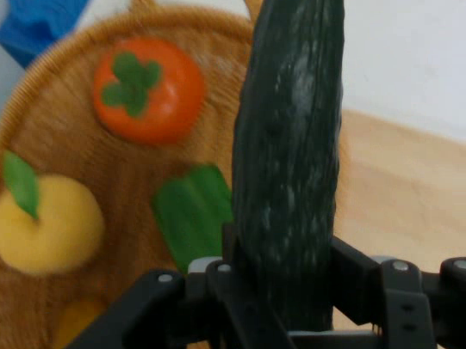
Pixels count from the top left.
Width-wise, the tomato comes in at 85mm.
The tomato lies at roughly 394mm from the camera.
From the lens, the cucumber near (288, 119) is about 145mm away.
